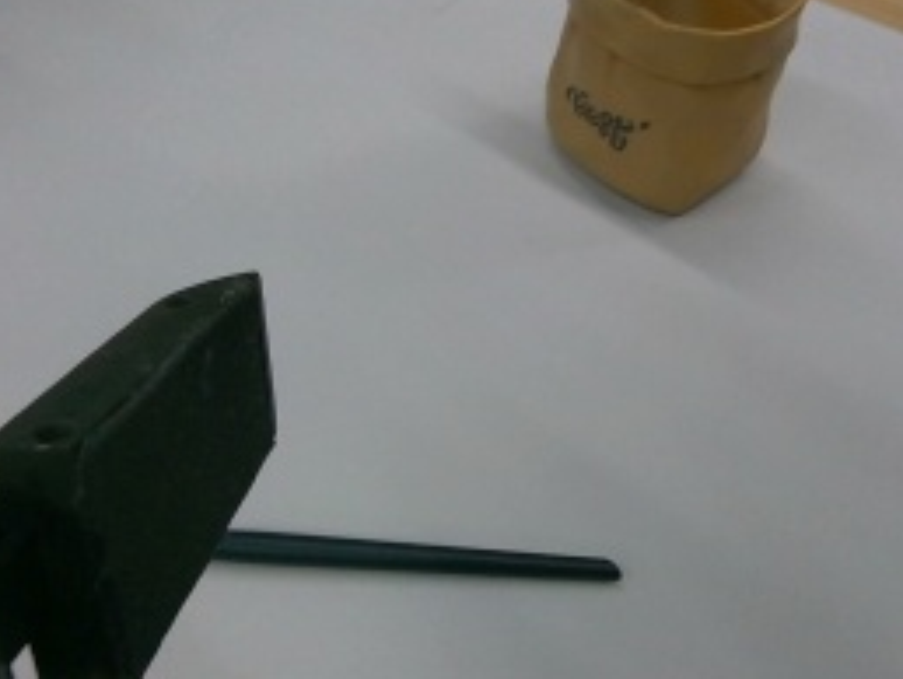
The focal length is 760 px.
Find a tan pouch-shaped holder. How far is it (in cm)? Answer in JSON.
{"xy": [670, 57], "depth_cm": 23.4}
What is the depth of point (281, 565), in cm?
19.1
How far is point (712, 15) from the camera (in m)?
0.29
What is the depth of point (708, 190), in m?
0.28
